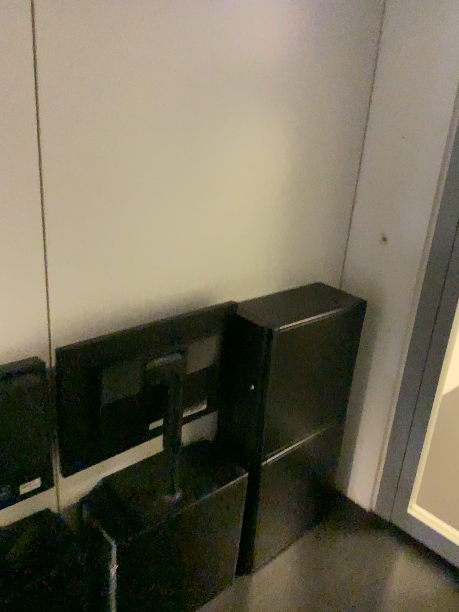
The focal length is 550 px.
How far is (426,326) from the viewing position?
1899 millimetres

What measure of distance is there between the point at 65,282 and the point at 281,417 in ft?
2.65

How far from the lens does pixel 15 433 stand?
123cm

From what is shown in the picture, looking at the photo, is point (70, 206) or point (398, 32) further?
point (398, 32)

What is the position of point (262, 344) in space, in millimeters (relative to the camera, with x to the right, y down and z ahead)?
(97, 113, 1617)

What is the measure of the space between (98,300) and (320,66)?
0.95m

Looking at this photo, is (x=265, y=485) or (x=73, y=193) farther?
(x=265, y=485)

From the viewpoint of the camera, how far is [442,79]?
164 centimetres

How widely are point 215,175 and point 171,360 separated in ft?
1.69

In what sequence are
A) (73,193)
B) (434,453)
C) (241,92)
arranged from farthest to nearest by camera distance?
(434,453)
(241,92)
(73,193)

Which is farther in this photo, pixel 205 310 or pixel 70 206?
pixel 205 310

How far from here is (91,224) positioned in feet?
4.31

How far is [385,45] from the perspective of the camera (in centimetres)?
176

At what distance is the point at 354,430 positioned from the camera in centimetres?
219

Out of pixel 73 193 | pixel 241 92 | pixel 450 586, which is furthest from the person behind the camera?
pixel 450 586

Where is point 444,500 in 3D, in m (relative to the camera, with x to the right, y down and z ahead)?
(0.91, 0.82, 2.34)

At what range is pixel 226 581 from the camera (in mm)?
1886

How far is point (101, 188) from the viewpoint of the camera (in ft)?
4.25

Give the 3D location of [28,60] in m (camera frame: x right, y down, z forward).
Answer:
(-0.40, -0.49, 1.09)

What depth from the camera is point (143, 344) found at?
1456 mm

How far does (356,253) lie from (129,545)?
1213 millimetres

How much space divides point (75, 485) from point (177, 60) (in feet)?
3.83

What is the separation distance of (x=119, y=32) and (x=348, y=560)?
183 centimetres
